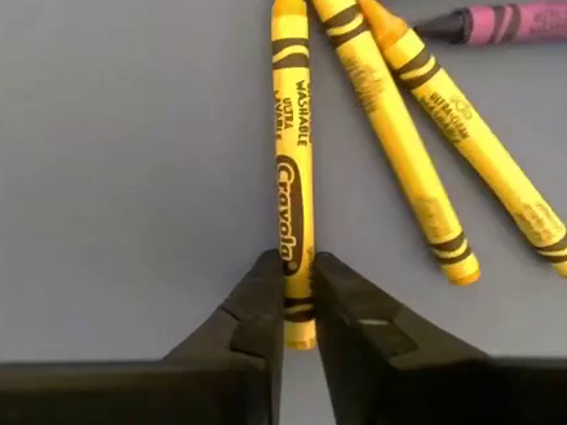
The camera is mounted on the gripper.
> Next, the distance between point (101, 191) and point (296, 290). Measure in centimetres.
5.0
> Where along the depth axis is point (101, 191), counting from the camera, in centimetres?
9.1
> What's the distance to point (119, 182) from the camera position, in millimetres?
92
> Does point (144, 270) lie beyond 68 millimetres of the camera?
yes
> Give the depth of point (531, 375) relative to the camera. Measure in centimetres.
3.8
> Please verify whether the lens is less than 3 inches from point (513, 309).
no
